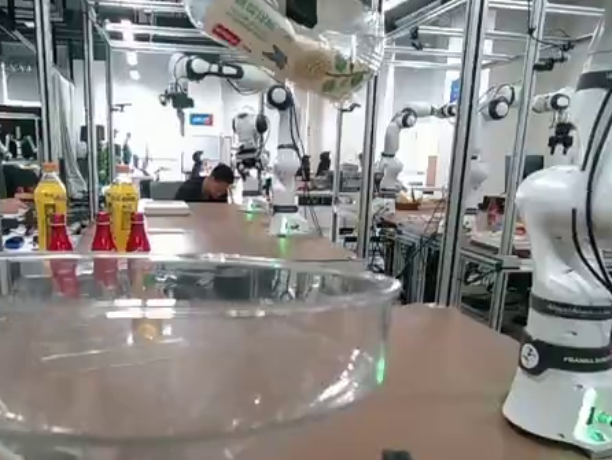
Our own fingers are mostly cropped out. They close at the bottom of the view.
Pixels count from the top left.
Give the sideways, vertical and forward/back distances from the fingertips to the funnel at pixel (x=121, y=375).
1.5 cm left, 4.4 cm up, 6.2 cm back

